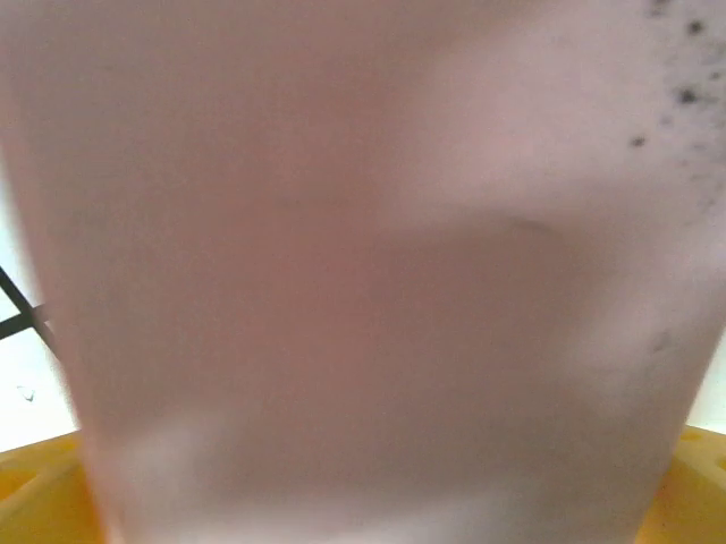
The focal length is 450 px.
At what distance from the camera does point column 58, row 380 appear? Answer in a sentence. I'd estimate 114 millimetres.
